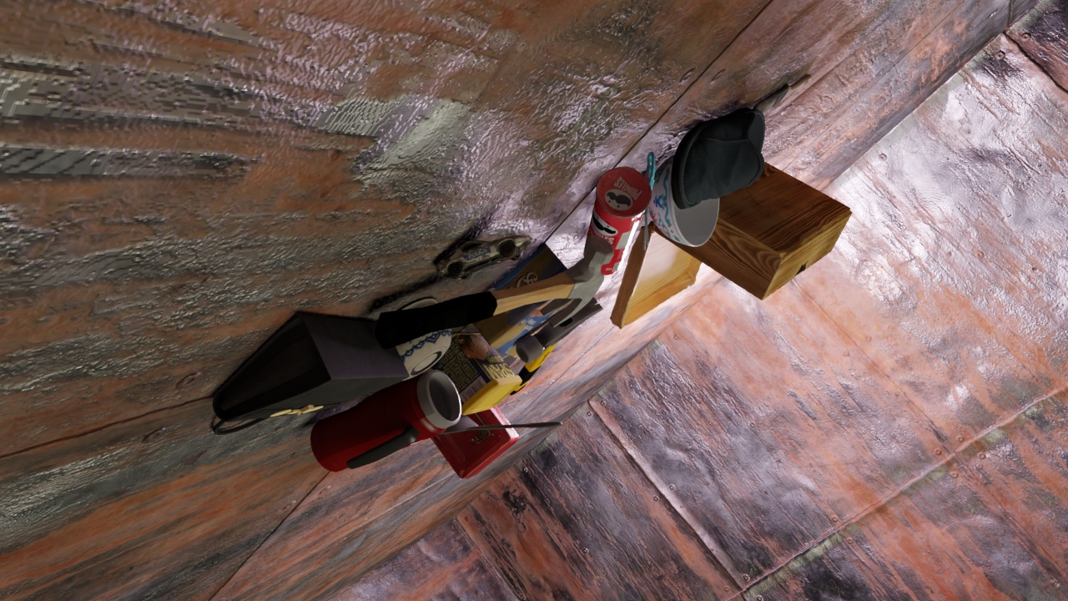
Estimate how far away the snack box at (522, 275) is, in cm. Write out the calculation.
Edges: (481, 334), (562, 263)
Real span across the line of sight ≈ 16.4 cm
Apparent span = sqrt((562 - 481)^2 + (334 - 263)^2) = 108 px
Focal length ≈ 770 px
Depth = focal length * real span / apparent span = 770 * 16.4 / 108 = 116.9 cm
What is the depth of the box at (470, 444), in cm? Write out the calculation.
Edges: (447, 461), (506, 418)
Real span across the line of sight ≈ 13.6 cm
Apparent span = sqrt((506 - 447)^2 + (461 - 418)^2) = 73 px
Depth = focal length * real span / apparent span = 770 * 13.6 / 73 = 143.5 cm
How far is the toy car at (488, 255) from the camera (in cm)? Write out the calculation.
Edges: (437, 269), (529, 237)
Real span across the line of sight ≈ 11.1 cm
Apparent span = sqrt((529 - 437)^2 + (269 - 237)^2) = 97 px
Depth = focal length * real span / apparent span = 770 * 11.1 / 97 = 88.1 cm
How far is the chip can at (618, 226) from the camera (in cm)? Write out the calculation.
Edges: (645, 177), (601, 271)
Real span across the line of sight ≈ 14.9 cm
Apparent span = sqrt((645 - 601)^2 + (271 - 177)^2) = 104 px
Depth = focal length * real span / apparent span = 770 * 14.9 / 104 = 110.3 cm
